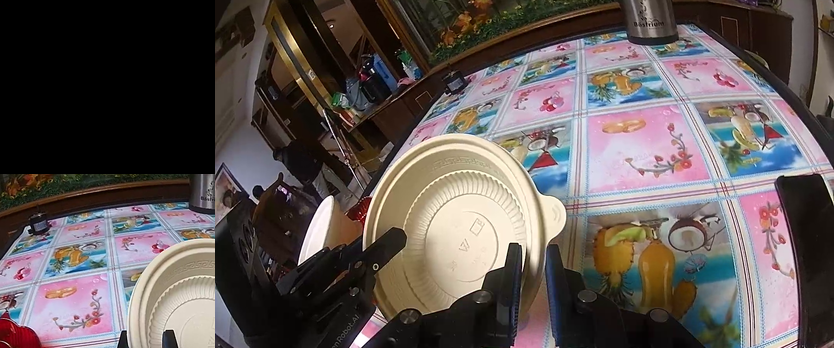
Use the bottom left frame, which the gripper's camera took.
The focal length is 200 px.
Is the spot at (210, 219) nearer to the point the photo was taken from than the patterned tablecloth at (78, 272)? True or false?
false
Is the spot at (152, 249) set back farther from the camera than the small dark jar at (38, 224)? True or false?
false
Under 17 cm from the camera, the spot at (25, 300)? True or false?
false
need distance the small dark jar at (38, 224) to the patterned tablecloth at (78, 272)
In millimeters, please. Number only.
307
